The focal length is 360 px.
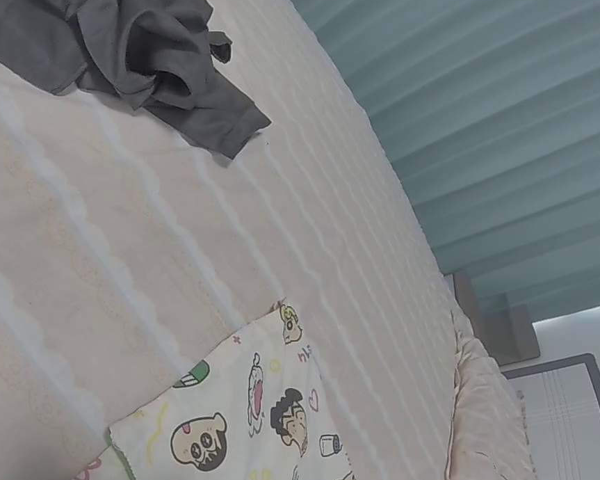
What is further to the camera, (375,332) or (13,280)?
(375,332)

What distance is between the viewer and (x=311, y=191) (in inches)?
21.48

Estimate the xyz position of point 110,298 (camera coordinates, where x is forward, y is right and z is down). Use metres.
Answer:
(0.210, -0.121, 0.034)

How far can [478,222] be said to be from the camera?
1475mm

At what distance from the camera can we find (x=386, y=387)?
1.660ft

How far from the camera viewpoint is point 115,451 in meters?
0.16

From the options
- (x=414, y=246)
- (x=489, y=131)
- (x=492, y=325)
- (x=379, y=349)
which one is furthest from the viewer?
(x=492, y=325)

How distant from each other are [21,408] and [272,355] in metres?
0.21

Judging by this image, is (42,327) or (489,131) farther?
(489,131)

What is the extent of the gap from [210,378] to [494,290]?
168.3cm

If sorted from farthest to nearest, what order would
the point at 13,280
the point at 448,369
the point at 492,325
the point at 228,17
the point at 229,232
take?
the point at 492,325 → the point at 448,369 → the point at 228,17 → the point at 229,232 → the point at 13,280

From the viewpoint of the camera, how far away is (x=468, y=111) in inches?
52.08

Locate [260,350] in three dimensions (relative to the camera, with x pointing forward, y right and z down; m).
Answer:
(0.294, -0.032, 0.093)

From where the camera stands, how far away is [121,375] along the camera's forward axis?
0.19 metres

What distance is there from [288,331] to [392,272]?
0.44 metres

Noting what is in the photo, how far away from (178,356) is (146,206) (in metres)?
0.12

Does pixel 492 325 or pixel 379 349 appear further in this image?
pixel 492 325

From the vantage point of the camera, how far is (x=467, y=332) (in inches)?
42.32

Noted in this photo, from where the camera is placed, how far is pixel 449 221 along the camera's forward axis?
59.50 inches

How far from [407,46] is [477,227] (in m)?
0.74

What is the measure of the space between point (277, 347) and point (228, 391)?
0.252ft

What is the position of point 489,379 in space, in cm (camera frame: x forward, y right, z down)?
(93.5, 55.5, 36.1)

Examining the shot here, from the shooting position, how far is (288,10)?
1.02 m
